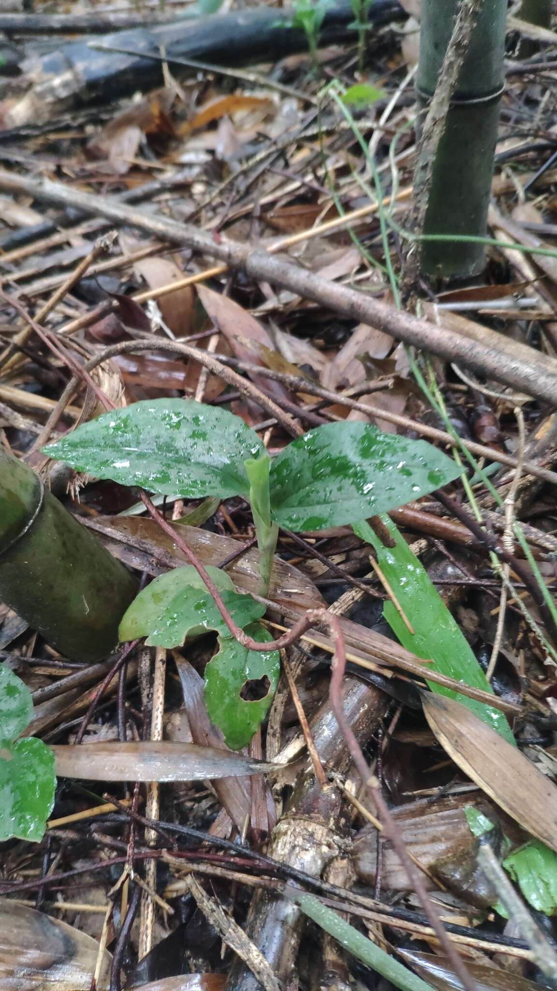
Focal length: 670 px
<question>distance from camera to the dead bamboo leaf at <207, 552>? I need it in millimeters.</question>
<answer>Maybe 290 mm.</answer>
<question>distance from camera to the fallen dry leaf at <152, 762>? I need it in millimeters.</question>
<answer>Maybe 244 mm.</answer>
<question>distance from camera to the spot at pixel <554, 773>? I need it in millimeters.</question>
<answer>Maybe 230 mm.</answer>
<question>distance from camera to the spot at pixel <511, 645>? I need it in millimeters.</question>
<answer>Maybe 265 mm.</answer>
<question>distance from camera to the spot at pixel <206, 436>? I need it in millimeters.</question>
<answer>Maybe 242 mm.</answer>
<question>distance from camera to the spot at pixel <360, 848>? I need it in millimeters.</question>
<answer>Maybe 226 mm.</answer>
